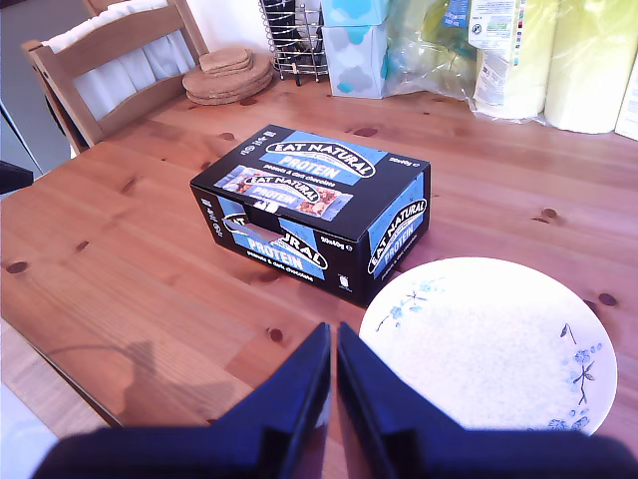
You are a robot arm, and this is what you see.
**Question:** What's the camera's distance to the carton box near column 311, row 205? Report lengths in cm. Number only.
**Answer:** 44.2

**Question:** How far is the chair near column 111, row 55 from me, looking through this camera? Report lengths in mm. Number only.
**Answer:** 880

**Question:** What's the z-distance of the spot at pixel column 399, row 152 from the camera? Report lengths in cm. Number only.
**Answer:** 65.8

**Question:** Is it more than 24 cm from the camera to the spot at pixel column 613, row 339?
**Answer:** Yes.

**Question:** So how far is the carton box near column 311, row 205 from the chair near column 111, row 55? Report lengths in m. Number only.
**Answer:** 0.678

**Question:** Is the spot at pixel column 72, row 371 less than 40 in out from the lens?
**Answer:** Yes.

